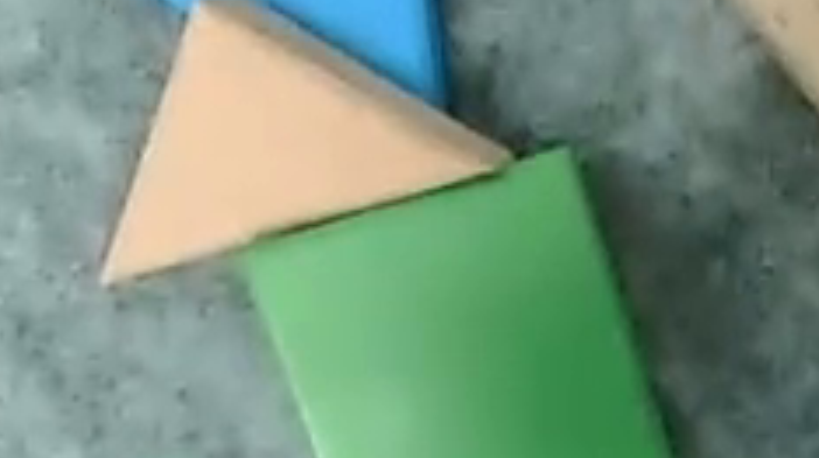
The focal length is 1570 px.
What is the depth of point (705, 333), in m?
0.152
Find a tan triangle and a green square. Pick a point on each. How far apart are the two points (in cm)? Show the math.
Tan triangle: at (278, 134), depth ≈ 14.3 cm
Green square: at (456, 340), depth ≈ 14.3 cm
Gap across the image ≈ 2.5 cm
Depth gap = 14.3 − 14.3 = 0.0 cm
Distance = √(gap across the image² + depth gap²) = √(2.5² + 0.0²) = 2.5 cm
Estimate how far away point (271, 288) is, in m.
0.145
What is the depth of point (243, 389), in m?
0.159
